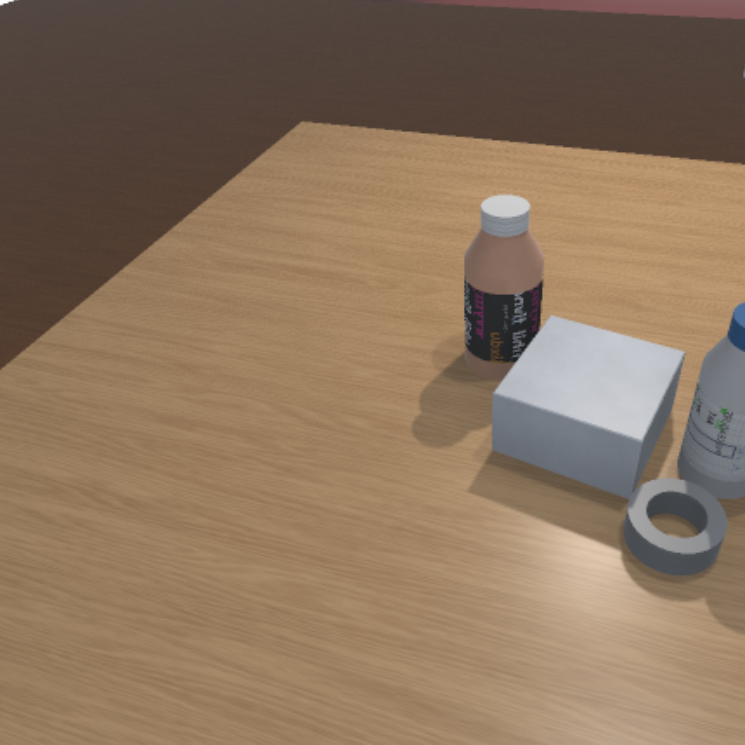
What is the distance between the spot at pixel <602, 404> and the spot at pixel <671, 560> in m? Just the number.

0.092

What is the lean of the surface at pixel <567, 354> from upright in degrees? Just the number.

90

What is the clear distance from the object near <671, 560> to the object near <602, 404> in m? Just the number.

0.006

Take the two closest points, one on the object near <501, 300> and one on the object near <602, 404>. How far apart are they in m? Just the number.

0.009

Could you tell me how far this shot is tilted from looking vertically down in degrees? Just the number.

51

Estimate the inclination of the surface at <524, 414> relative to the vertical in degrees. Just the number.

0

